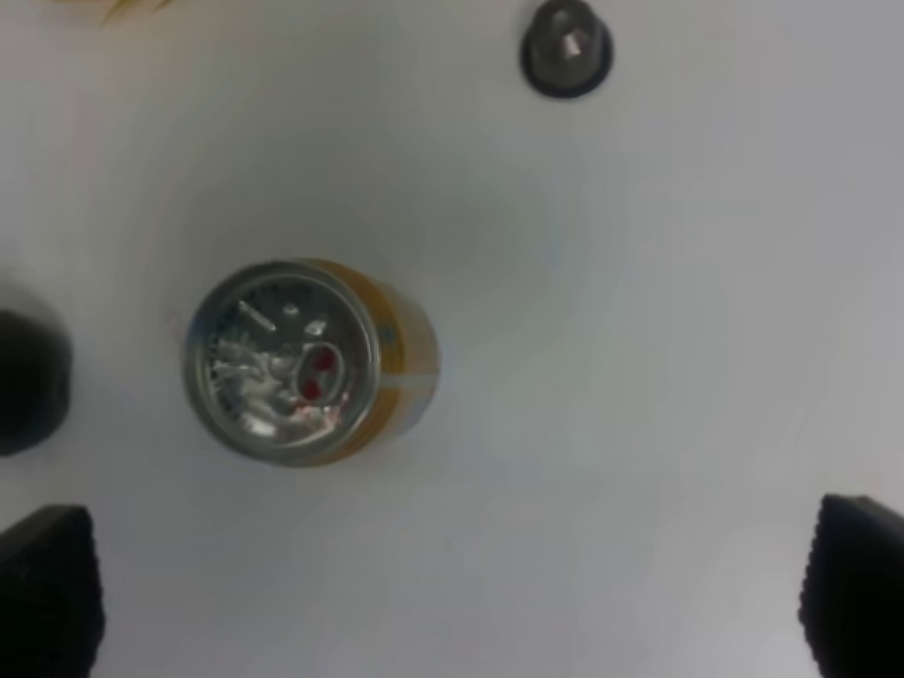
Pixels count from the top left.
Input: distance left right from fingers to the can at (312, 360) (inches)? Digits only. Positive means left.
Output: +1.5
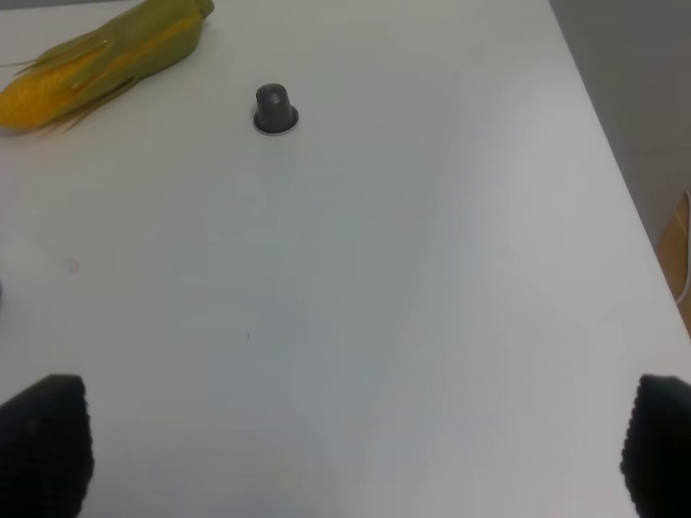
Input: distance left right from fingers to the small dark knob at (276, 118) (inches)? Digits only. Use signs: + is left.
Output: +1.8
